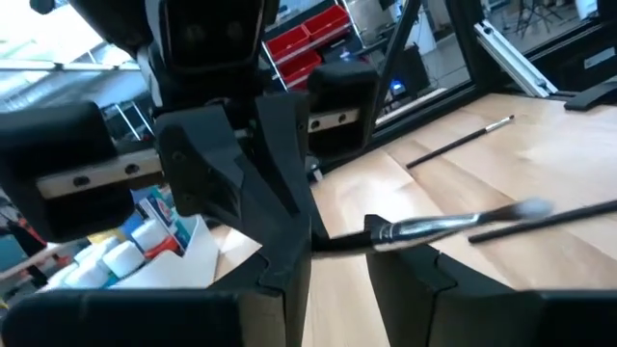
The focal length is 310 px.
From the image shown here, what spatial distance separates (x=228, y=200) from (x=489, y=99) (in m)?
0.472

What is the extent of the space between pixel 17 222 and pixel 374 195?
2.600 meters

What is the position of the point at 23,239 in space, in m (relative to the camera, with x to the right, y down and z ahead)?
(-1.838, 0.405, 1.975)

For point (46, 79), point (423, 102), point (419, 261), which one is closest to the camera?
point (419, 261)

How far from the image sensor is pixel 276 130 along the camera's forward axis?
146 mm

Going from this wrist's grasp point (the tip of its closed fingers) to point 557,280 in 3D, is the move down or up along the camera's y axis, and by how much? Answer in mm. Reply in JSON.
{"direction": "down", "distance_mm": 40}

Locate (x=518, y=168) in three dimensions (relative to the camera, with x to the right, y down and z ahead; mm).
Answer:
(192, -7, 286)

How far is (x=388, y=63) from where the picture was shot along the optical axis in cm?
48.1

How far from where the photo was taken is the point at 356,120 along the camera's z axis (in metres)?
0.205

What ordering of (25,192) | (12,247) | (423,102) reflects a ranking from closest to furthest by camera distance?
1. (25,192)
2. (423,102)
3. (12,247)

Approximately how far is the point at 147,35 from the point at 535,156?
331 mm

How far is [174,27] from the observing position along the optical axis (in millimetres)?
139

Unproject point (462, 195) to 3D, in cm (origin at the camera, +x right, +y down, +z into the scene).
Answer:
(14.2, 1.8, 29.1)

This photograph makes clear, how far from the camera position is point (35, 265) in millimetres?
2249

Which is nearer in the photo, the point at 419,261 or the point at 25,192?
the point at 419,261

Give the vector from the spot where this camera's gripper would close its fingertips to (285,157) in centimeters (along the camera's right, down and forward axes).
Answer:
(-2.1, -2.7, 2.9)

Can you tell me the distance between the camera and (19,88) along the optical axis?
391.4 centimetres

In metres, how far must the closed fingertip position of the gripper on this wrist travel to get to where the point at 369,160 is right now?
0.391

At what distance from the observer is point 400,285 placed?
74 mm

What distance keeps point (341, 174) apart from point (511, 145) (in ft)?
0.765

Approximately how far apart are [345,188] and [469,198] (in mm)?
183

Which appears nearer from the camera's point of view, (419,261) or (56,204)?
(419,261)

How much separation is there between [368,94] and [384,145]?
13.15 inches

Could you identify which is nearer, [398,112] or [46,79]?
[398,112]

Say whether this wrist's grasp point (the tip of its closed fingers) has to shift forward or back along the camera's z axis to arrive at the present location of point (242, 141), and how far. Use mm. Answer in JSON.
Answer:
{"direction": "forward", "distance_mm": 54}

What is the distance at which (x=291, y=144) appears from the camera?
144mm

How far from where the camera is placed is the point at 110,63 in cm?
418.1
